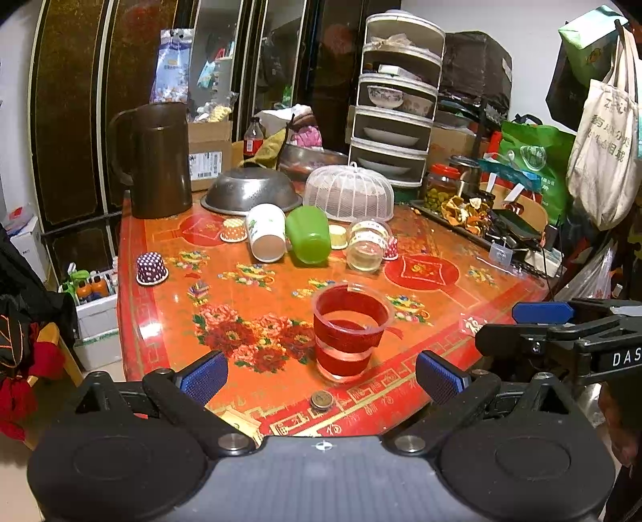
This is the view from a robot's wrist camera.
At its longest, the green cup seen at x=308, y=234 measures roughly 10.2 centimetres.
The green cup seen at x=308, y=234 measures 6.4 centimetres across.
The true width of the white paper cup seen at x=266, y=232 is 6.0 centimetres.
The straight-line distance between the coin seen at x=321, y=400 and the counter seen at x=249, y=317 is 14.1 centimetres.
